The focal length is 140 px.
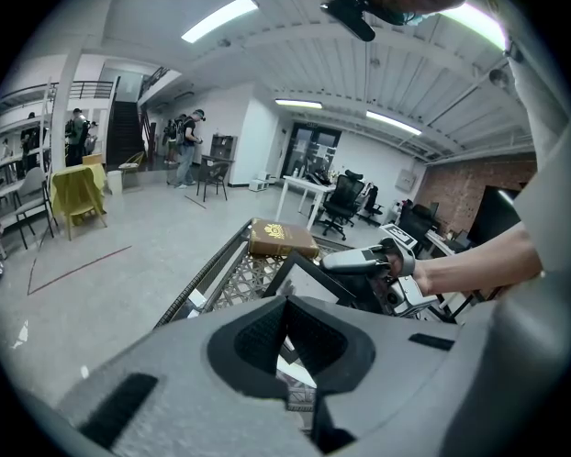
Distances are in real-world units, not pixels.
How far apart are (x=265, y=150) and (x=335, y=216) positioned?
3127 millimetres

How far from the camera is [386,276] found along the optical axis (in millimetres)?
185

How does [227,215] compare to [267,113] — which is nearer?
[227,215]

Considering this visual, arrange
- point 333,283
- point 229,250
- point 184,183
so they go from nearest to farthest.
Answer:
1. point 333,283
2. point 229,250
3. point 184,183

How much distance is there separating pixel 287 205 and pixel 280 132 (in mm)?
2865

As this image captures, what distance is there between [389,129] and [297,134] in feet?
10.185

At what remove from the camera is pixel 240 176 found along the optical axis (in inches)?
139.85

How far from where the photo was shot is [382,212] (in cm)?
393.4

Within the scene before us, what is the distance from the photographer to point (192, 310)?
0.207m

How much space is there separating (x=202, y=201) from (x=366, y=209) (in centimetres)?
453.8

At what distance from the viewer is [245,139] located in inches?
122.51

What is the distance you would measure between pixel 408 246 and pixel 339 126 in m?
4.983

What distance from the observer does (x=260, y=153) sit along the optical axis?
3827 mm

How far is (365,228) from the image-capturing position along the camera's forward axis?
3.477 meters

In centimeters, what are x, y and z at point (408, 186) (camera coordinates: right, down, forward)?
(397.4, -133.7, 347.3)

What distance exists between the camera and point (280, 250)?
401mm

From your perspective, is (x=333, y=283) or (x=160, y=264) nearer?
(x=333, y=283)

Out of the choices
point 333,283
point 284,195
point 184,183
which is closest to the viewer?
point 333,283

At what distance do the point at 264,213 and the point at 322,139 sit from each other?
375.7 centimetres

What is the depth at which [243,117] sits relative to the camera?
9.092ft

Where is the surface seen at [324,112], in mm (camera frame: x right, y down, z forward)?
(1142, -3372, 3219)

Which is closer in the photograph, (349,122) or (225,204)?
(225,204)

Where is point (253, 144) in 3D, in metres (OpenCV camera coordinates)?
(-0.878, -2.348, 3.439)
